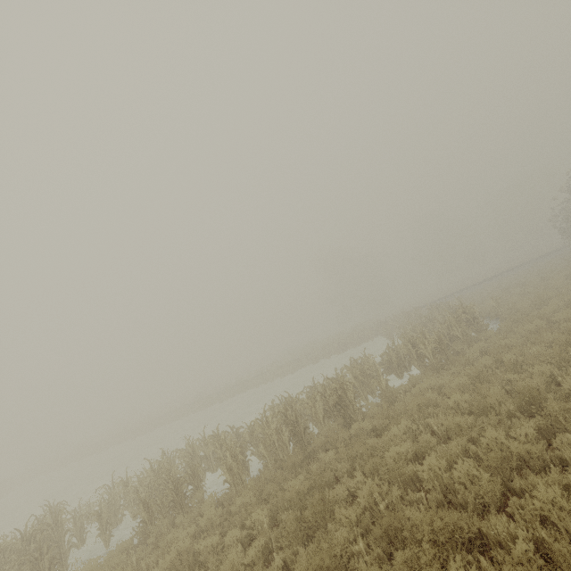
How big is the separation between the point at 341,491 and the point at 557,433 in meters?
4.46

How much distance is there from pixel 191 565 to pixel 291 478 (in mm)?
2716

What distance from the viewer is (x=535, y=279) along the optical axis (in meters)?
21.5

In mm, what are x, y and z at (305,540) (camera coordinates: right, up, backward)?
(394, -5001, -5605)

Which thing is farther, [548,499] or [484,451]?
[484,451]

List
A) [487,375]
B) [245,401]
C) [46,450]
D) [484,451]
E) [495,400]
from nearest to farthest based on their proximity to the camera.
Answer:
[484,451] → [495,400] → [487,375] → [245,401] → [46,450]

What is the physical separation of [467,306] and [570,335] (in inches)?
261

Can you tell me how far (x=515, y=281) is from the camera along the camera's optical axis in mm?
25859

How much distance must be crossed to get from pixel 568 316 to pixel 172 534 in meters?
14.6

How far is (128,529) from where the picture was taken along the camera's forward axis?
1070cm

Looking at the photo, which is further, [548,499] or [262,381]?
[262,381]

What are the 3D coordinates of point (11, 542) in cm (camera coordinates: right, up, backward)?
(-811, -758, -844)

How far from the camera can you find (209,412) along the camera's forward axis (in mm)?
34562

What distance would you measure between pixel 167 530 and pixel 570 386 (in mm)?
10709

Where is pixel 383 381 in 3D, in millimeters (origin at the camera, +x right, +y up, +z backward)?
(3812, -3743, -11141)

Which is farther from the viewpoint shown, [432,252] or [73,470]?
[432,252]

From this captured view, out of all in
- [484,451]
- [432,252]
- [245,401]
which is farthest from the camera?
[432,252]

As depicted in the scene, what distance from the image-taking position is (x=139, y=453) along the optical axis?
2742cm

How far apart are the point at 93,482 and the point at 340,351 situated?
26.4 metres

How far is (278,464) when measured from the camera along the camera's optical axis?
30.0 feet

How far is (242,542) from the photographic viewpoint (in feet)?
20.4
